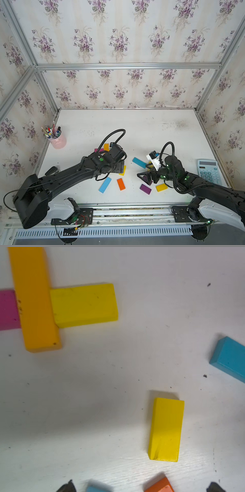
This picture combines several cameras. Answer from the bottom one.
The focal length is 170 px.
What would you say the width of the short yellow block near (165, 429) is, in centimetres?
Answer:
3.2
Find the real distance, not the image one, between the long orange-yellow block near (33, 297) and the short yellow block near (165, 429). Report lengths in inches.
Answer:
6.8
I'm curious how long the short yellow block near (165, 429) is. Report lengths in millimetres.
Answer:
60
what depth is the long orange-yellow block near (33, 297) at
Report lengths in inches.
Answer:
6.2
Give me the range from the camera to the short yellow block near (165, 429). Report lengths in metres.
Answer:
0.175
